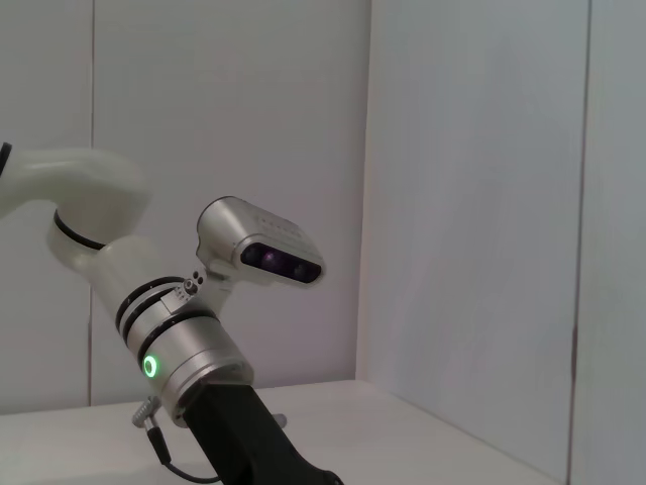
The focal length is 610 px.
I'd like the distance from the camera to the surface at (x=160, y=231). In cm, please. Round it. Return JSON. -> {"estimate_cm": 76}
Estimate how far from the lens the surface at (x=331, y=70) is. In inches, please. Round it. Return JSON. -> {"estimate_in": 34}
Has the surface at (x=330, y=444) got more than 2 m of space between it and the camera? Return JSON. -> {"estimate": false}
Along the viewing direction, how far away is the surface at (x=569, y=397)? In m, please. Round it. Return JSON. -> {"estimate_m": 0.59}
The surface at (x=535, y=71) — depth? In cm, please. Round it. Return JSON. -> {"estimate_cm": 62}
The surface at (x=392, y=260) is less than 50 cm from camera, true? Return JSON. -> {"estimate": false}
